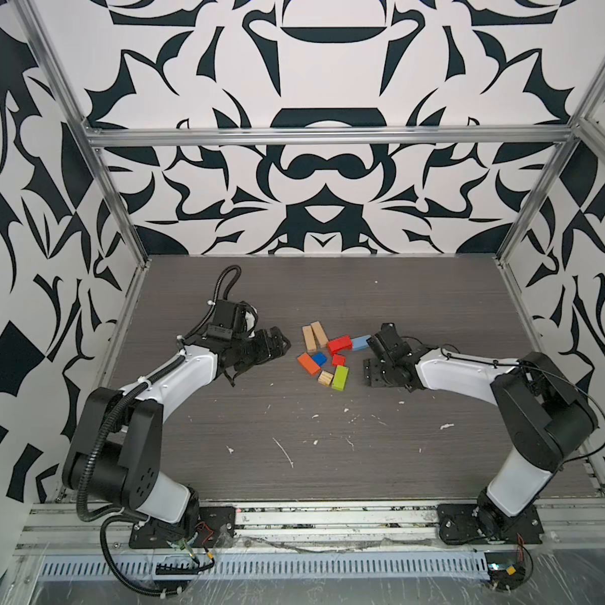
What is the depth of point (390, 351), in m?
0.761
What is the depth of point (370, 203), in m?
1.135
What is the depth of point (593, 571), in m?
0.703
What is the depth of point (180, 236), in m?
1.224
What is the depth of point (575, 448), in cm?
48.1
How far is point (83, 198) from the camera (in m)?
0.977
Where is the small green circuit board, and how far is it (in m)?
(506, 572), 0.712 m
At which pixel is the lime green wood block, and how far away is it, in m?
(341, 374), 0.956 m
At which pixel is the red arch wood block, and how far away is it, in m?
(341, 344), 0.999 m
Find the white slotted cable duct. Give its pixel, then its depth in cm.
(375, 564), 71.9 cm
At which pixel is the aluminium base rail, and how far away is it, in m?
(264, 526), 0.763 m
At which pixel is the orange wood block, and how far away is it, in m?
(304, 359), 0.995 m
